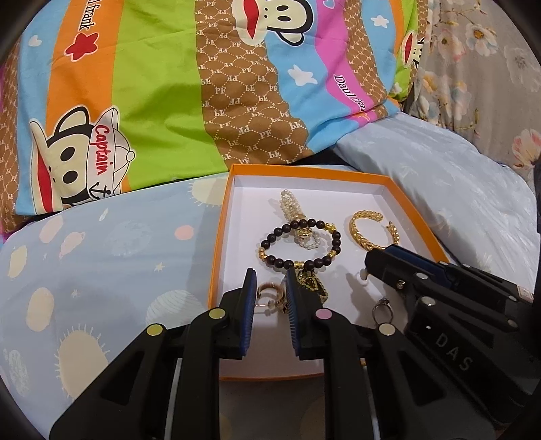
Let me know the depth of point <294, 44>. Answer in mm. 330 mm
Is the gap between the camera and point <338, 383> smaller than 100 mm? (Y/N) Y
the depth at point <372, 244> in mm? 188 mm
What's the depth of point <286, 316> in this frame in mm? 137 mm
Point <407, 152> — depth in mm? 315 mm
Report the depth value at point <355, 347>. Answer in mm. 57 mm
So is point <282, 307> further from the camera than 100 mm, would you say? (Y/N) Y
